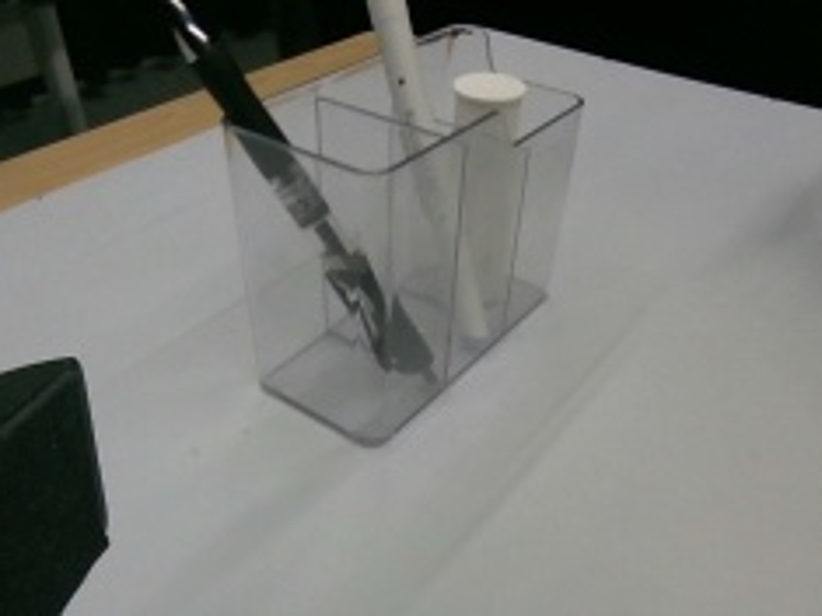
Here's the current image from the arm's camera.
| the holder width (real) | 14.5 centimeters. |
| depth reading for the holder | 22.9 centimeters. |
